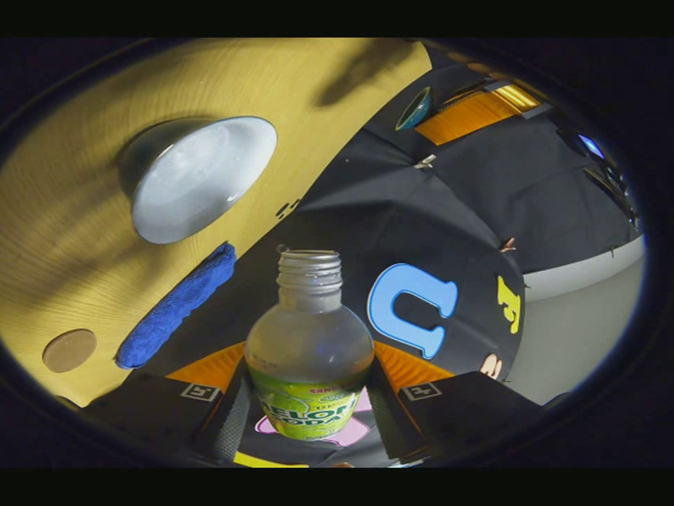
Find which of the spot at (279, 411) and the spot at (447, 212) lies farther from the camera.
spot at (447, 212)
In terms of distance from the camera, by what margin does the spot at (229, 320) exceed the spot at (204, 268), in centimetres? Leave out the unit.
13.8
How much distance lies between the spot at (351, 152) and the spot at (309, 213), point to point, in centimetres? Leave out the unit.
23.1
